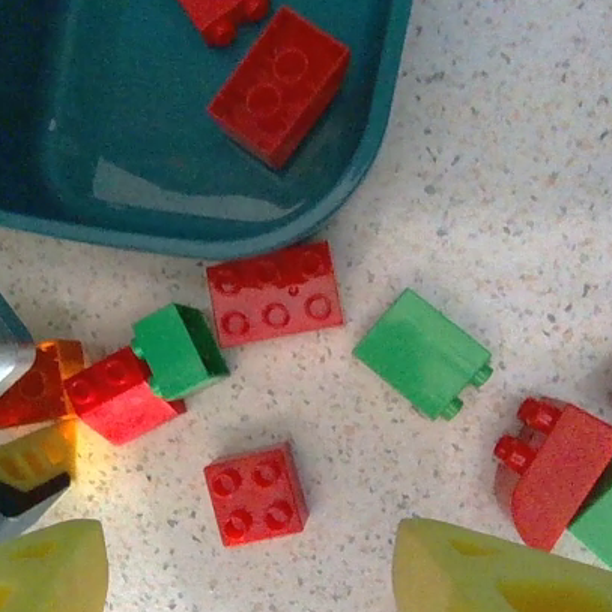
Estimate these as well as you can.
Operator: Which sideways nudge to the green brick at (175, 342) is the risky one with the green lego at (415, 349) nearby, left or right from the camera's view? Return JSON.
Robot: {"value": "right"}
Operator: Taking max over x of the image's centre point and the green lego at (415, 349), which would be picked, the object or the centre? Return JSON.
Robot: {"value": "the object"}
